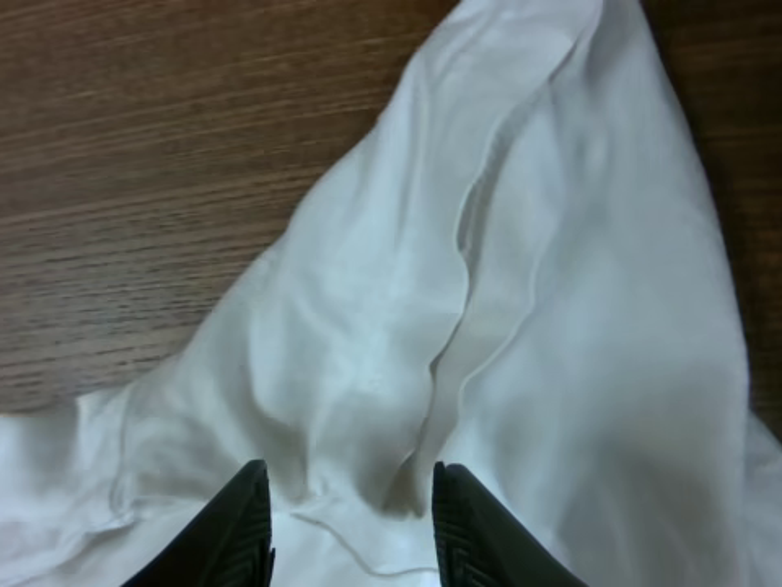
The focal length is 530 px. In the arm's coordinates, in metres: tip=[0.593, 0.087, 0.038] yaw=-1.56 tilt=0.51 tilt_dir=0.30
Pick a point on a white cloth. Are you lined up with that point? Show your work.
White cloth: pixel (478, 320)
Spot straight below the gripper: (385, 444)
Offset right in the picture ≈ 0.022 m
Offset up in the picture ≈ 0.031 m
Picture right, in the arm's axes = (cos(yaw), sin(yaw)) = (cos(-1.56), sin(-1.56)) = (0.011, -1.000)
Picture up, in the arm's axes = (-sin(yaw), cos(yaw)) = (1.000, 0.011)
Move = offset right × picture right + offset up × picture up = 0.022 × (0.011, -1.000) + 0.031 × (1.000, 0.011) = (0.031, -0.022) m
Target = tip + move = (0.593, 0.087) + (0.031, -0.022) = (0.624, 0.065) m
Length of the move = √(0.031² + (-0.022)²) = 0.038 m
Lined up (within 0.02 m)? 0.038 ≥ 0.02, so no
